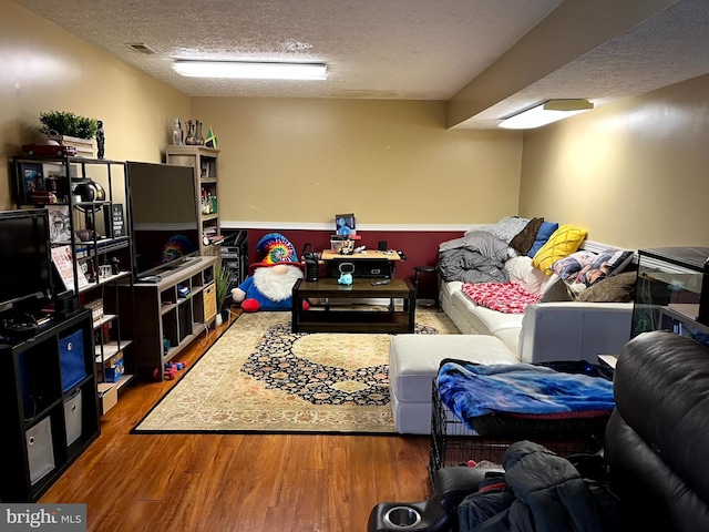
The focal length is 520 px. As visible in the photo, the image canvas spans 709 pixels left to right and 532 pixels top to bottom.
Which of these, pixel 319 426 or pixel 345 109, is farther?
pixel 345 109

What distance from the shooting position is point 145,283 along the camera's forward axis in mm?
3699

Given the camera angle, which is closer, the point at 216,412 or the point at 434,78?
the point at 216,412

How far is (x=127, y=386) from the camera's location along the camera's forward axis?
3.68m

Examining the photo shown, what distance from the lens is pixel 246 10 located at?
9.74ft

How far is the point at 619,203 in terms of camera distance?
4.08 meters

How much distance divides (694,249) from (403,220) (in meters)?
3.94

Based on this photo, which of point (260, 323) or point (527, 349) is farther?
point (260, 323)

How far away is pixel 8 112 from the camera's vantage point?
283cm

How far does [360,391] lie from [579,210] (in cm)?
271

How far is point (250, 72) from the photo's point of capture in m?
4.52

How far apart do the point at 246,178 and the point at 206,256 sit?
133 cm

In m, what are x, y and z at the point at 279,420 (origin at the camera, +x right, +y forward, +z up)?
(-0.45, 3.17, -0.94)

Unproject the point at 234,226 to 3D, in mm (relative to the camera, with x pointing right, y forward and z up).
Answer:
(-1445, 6273, 473)

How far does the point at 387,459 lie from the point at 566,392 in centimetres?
106

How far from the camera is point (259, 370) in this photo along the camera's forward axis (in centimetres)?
398

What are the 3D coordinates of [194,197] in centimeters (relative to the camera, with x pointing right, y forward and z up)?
(-150, 489, 64)

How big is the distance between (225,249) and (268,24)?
3202mm

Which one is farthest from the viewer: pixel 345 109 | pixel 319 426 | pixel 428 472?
pixel 345 109

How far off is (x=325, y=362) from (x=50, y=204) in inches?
87.5

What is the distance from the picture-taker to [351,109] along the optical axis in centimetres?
610

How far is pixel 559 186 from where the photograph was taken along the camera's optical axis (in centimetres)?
520

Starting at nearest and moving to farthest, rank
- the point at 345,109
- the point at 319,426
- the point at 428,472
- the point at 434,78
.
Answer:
the point at 428,472 < the point at 319,426 < the point at 434,78 < the point at 345,109
